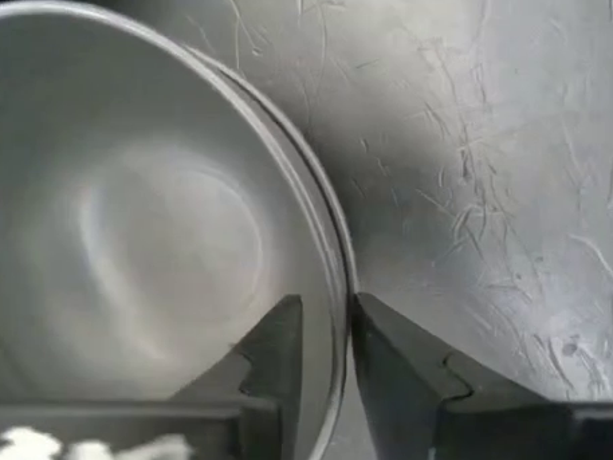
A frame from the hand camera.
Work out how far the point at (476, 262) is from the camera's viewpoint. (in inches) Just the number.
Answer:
7
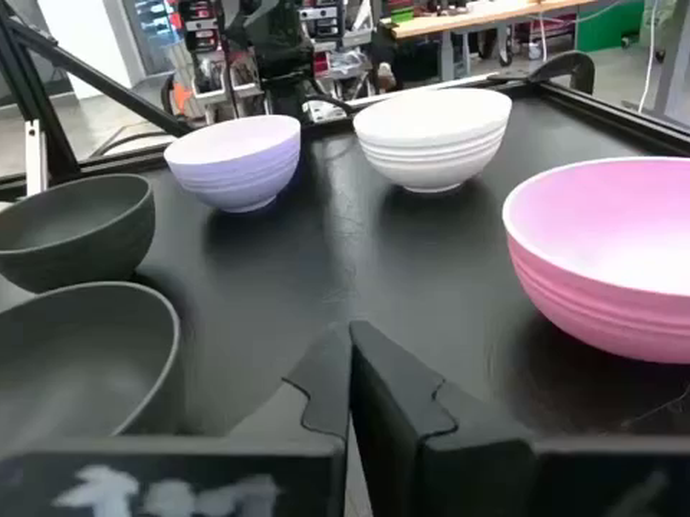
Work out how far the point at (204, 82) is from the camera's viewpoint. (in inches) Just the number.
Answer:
87
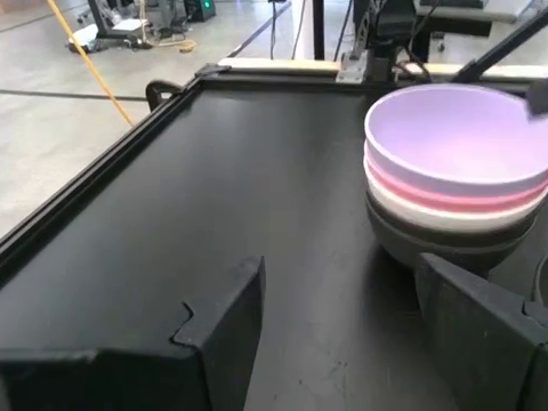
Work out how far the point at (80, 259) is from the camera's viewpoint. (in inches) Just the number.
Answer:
17
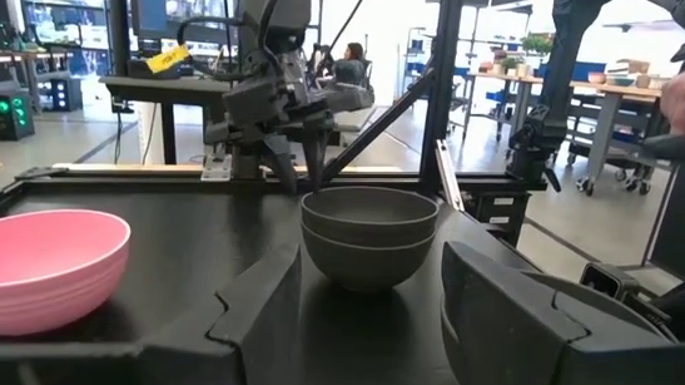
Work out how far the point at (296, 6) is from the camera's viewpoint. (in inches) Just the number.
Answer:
15
